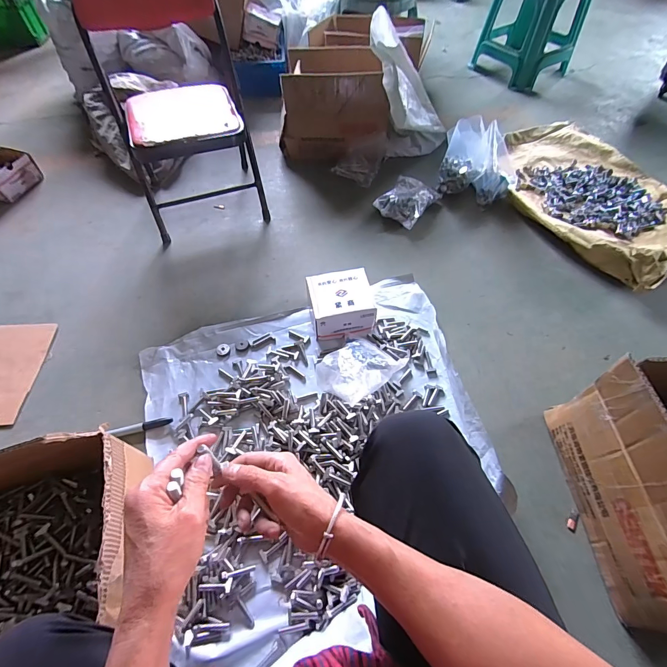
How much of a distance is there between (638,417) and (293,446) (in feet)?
1.83

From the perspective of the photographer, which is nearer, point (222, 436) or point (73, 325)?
point (222, 436)

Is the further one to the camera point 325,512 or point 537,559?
point 537,559

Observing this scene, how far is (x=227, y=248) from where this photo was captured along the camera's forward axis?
3.447ft

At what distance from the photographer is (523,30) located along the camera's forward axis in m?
1.54

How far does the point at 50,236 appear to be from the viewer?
107.5cm

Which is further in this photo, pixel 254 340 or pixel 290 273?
pixel 290 273

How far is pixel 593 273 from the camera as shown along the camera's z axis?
0.97m

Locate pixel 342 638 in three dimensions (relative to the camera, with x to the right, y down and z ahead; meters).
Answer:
(0.013, 0.438, 0.508)

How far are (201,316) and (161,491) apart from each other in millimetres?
686

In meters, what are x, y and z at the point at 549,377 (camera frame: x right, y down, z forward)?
(0.489, 0.099, 0.803)

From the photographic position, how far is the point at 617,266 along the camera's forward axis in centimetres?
93.4

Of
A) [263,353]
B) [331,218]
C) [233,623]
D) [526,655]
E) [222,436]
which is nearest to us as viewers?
[526,655]

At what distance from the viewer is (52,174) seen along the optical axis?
4.218ft

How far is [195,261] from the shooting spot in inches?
40.05

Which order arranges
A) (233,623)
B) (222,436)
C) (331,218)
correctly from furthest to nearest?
(331,218)
(222,436)
(233,623)

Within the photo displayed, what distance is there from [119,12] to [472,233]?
1.05 meters

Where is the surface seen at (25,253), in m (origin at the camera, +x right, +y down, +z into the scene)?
(-0.899, -0.233, 1.034)

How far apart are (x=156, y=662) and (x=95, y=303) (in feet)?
2.98

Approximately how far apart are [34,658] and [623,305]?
1195 mm

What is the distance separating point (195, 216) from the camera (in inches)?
43.88

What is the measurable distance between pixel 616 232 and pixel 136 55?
5.847ft

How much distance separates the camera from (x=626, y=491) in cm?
53.5
